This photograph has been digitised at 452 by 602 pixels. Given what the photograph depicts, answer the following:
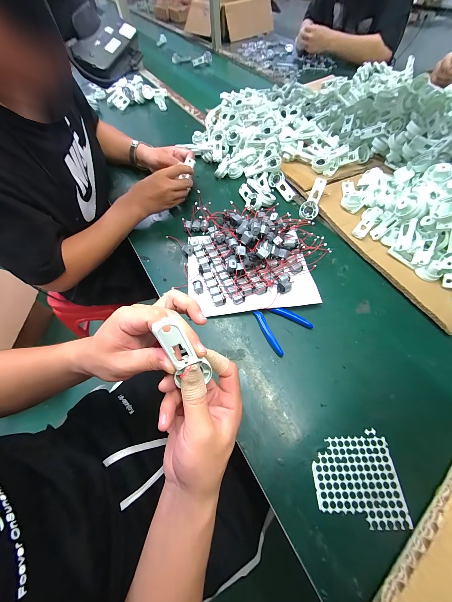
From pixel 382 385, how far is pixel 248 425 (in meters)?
0.214

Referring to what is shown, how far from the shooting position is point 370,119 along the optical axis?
58.1 centimetres

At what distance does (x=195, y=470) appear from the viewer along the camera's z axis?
20.8cm

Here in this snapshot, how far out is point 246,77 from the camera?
40.56 inches

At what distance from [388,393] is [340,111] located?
2.335ft

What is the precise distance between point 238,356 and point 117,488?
275 mm

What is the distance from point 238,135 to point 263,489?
802 mm

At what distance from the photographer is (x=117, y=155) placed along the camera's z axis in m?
0.620

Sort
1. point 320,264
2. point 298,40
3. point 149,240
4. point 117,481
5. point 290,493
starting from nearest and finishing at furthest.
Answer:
1. point 290,493
2. point 117,481
3. point 320,264
4. point 149,240
5. point 298,40

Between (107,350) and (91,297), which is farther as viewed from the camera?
(91,297)

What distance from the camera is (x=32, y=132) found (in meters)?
0.405

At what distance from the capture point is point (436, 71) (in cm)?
67.8

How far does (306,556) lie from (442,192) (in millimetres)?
559

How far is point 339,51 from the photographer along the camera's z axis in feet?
3.293

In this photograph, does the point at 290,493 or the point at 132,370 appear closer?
the point at 132,370

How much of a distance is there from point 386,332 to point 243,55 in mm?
1475

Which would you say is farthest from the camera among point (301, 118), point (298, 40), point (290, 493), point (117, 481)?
point (298, 40)

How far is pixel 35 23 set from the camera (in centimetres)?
26.7

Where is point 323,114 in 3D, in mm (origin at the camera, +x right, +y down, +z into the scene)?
(264, -504, 601)

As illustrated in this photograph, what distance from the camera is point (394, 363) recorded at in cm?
35.5

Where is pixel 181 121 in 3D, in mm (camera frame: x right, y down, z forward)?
(-159, -640, 795)

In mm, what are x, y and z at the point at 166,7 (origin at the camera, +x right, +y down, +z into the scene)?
(-388, -1930, 1464)
